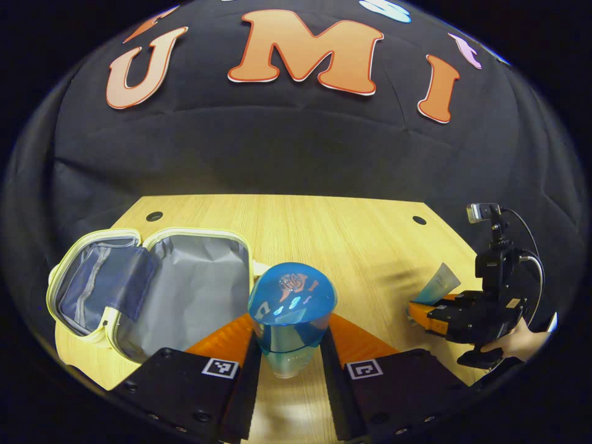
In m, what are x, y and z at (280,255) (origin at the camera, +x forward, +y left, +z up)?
(0.432, 0.034, -0.085)

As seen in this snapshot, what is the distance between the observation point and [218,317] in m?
0.273

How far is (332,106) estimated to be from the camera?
424mm

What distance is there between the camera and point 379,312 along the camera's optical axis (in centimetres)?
31.7

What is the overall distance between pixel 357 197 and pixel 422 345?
1.824ft

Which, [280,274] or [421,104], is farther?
[421,104]

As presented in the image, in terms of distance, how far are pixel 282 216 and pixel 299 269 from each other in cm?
45.2

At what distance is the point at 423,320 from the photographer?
0.230 meters

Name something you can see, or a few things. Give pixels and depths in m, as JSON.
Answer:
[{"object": "small pale-yellow suitcase", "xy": [146, 290], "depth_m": 0.271}, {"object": "tube", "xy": [438, 285], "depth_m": 0.246}, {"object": "blue translucent bottle", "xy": [290, 318], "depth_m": 0.081}]

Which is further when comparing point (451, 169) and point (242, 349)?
point (451, 169)

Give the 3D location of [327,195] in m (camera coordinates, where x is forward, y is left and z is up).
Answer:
(0.658, -0.108, 0.101)

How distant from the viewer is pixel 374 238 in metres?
0.509

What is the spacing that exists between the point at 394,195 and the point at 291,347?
71.7cm

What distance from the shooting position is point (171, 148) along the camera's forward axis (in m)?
0.466

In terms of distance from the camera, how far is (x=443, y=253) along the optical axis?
0.479 meters

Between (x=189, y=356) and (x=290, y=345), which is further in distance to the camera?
(x=290, y=345)

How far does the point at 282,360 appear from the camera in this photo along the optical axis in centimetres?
10.2

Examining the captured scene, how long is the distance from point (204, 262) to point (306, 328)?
345 mm
